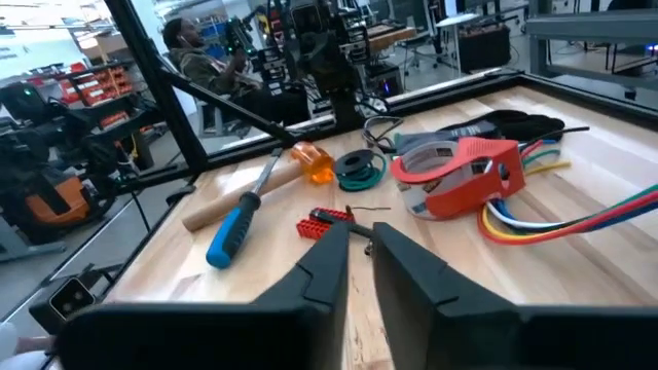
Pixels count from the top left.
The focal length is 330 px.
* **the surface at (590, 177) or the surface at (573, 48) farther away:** surface at (573, 48)
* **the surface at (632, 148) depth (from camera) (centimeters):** 38.2
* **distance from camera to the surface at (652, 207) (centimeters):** 21.1
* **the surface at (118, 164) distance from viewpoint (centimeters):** 81.1
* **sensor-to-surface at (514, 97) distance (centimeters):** 62.9
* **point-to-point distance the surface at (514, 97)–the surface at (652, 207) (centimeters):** 47.7
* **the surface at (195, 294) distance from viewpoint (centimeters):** 37.5
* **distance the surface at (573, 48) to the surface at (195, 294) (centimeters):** 244.7
